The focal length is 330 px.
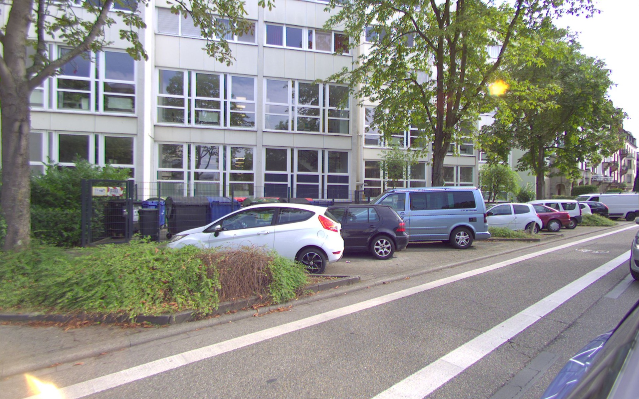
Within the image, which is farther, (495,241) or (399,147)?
(399,147)

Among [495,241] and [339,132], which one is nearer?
[495,241]

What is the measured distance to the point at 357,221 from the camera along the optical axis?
10.2 metres

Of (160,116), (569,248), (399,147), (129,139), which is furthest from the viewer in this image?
(399,147)

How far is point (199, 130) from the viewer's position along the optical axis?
17.3 metres

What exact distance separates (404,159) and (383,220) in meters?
14.1

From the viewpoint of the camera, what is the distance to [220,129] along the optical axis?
17549 millimetres

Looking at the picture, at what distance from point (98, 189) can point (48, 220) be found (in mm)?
1402

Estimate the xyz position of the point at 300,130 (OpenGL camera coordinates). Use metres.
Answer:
(-0.85, 3.53, -18.58)

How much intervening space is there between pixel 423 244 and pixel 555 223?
32.9ft

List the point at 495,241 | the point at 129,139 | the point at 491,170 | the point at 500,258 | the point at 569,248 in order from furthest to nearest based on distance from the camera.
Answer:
the point at 491,170 → the point at 129,139 → the point at 495,241 → the point at 569,248 → the point at 500,258

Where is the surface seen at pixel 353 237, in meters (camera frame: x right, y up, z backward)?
(1.02, -1.06, -8.76)

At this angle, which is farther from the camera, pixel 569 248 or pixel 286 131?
pixel 286 131

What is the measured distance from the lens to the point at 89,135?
14.7m

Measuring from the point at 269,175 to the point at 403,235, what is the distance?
434 inches

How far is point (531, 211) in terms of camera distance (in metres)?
14.9

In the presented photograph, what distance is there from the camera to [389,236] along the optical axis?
8.59 metres

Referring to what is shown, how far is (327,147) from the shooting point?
747 inches

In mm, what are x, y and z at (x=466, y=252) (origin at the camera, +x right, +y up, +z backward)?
(4307, -1558, -9423)

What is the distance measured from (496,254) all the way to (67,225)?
39.6ft

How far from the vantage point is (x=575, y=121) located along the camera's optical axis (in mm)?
20145

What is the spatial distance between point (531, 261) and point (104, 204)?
13.2 metres

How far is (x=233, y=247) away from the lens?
6.62 m
